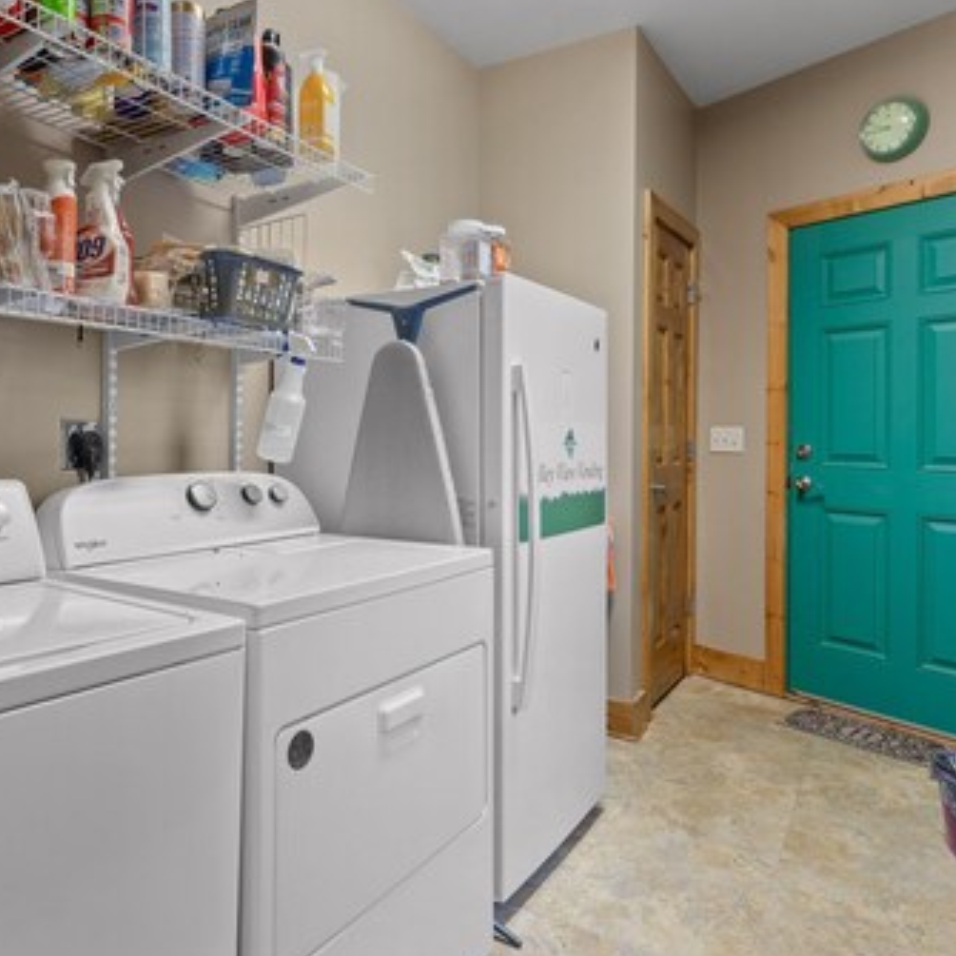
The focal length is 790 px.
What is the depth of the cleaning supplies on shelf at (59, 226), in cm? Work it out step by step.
Edges: (61, 158), (62, 293)
Physical size ≈ 24.2 cm
Size in the image = √((62 − 61)² + (293 − 158)²) = 135 px
Depth = focal length × physical size / size in the image = 790 × 24.2 / 135 = 141.6 cm
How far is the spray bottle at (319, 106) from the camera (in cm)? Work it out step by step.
Edges: (320, 52), (318, 155)
Physical size ≈ 24.9 cm
Size in the image = √((320 − 318)² + (155 − 52)²) = 103 px
Depth = focal length × physical size / size in the image = 790 × 24.9 / 103 = 191.0 cm
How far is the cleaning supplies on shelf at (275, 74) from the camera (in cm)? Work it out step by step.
Edges: (273, 29), (281, 129)
Physical size ≈ 22.8 cm
Size in the image = √((281 − 273)² + (129 − 29)²) = 100 px
Depth = focal length × physical size / size in the image = 790 × 22.8 / 100 = 180.1 cm
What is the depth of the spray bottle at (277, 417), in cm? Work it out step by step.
Edges: (298, 357), (271, 464)
Physical size ≈ 26.3 cm
Size in the image = √((298 − 271)² + (464 − 357)²) = 110 px
Depth = focal length × physical size / size in the image = 790 × 26.3 / 110 = 188.9 cm
